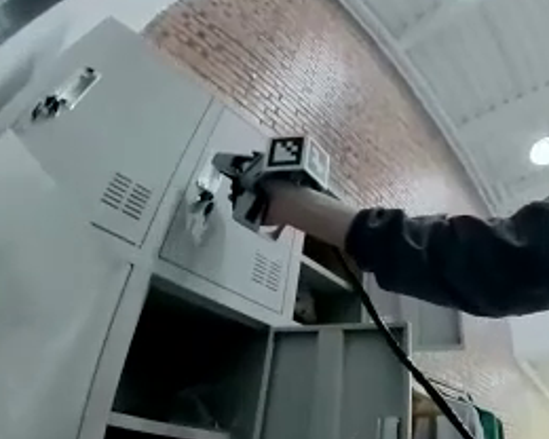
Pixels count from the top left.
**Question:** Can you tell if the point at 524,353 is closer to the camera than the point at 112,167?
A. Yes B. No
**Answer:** B.

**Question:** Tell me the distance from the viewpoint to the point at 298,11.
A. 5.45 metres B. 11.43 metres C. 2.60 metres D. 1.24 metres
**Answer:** C.

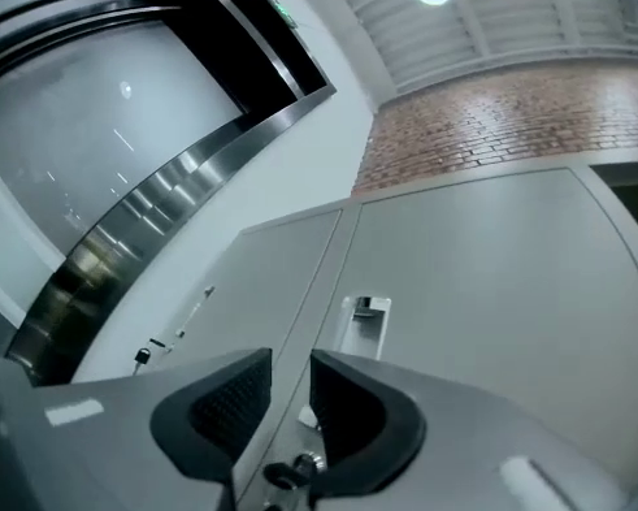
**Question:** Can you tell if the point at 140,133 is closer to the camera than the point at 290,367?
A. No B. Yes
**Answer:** A.

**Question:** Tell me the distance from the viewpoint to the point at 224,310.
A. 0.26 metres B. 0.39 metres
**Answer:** A.

